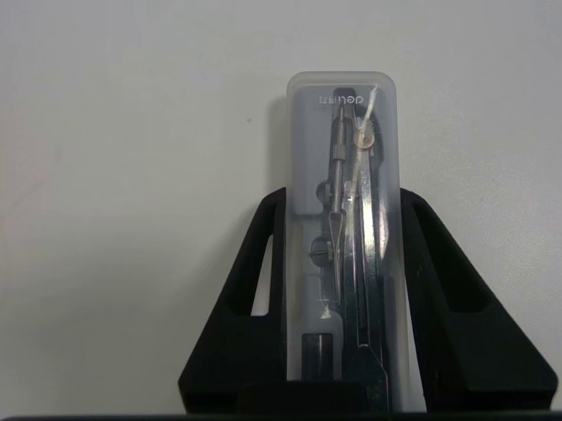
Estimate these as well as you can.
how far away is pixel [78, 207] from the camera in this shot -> 5.6 inches.
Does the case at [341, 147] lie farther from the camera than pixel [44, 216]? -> No.
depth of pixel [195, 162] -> 5.6 inches.
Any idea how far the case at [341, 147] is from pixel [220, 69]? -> 2.5 inches.
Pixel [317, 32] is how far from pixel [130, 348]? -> 5.3 inches.
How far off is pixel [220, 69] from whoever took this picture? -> 5.8 inches.
